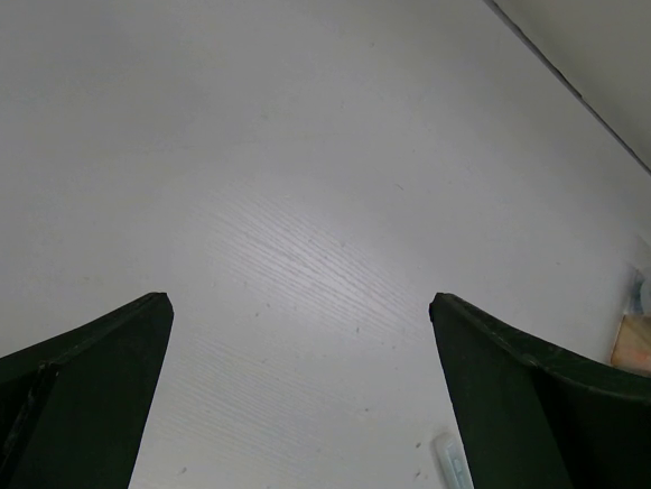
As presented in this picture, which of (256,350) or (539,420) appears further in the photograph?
(256,350)

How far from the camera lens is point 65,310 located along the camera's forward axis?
0.298 metres

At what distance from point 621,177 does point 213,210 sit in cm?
57.0

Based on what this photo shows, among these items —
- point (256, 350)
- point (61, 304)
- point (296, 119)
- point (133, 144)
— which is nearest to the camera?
point (61, 304)

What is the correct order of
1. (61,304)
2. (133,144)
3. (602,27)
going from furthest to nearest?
(602,27) → (133,144) → (61,304)

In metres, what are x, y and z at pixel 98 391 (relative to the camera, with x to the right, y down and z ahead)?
(-0.053, 0.034, 0.099)

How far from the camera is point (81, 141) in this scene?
1.029ft

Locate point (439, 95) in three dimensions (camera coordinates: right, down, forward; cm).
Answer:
(12.3, -16.0, 47.5)

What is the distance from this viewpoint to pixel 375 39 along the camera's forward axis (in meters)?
0.445

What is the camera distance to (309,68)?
1.332 feet

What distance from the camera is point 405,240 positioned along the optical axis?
43.4cm

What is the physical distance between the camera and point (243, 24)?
381 millimetres

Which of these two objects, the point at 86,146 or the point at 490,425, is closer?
the point at 490,425

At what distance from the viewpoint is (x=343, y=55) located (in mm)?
425

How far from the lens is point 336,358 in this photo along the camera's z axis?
1.270 feet

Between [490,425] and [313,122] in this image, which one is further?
[313,122]

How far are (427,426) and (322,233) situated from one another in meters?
0.215

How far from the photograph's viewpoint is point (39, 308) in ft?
0.955

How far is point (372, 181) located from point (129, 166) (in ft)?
0.707

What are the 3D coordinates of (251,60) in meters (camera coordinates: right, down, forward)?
(-0.064, -0.160, 0.381)

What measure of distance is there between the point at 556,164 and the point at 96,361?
1.909 feet

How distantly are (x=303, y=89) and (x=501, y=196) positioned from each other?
0.258 metres

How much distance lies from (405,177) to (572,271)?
0.268m
